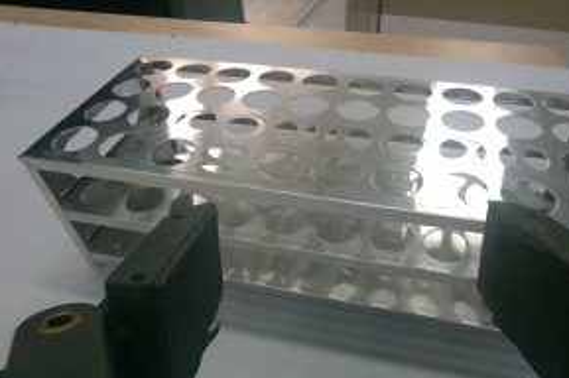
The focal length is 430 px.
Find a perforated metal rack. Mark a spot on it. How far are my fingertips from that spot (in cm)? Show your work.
Where the fingertips would meet: at (354, 261), depth ≈ 11.2 cm
Perforated metal rack: at (351, 168), depth ≈ 16.7 cm
Forward = object depth - fingertip depth = 16.7 - 11.2 = 5.5 cm
Right of the fingertips ≈ 0.3 cm
Down from the fingertips ≈ -3.3 cm
Distance = sqrt(forward^2 + right^2 + down^2) = sqrt(5.5^2 + 0.3^2 + (-3.3)^2) = 6.4 cm
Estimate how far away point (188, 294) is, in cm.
7.9
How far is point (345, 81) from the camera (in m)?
0.22
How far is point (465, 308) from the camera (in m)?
0.18
